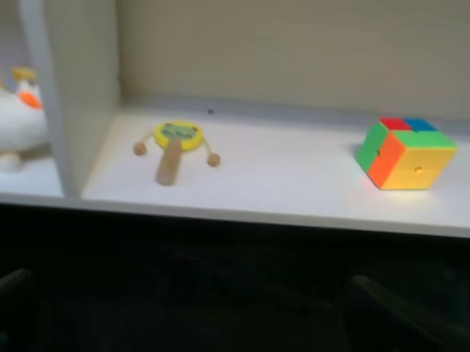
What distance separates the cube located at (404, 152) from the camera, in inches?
10.5 in
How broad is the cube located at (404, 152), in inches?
2.8 in
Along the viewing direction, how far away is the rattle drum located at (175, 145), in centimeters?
31.3 cm
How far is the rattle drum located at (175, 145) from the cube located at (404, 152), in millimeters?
200 mm
